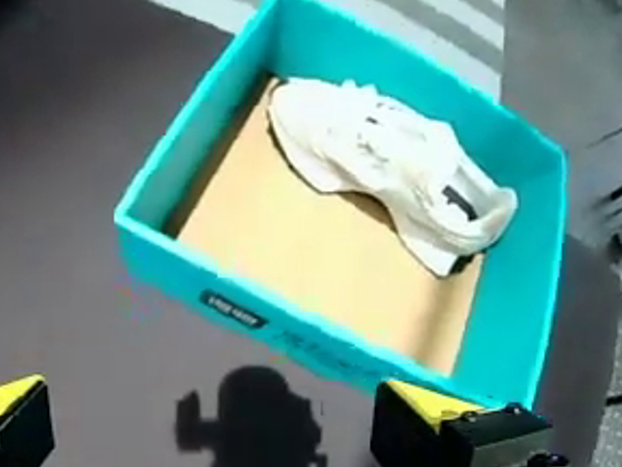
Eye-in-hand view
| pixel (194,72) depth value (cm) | 51.4 |
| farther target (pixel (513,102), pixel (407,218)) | pixel (513,102) |
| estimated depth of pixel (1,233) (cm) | 37.9 |
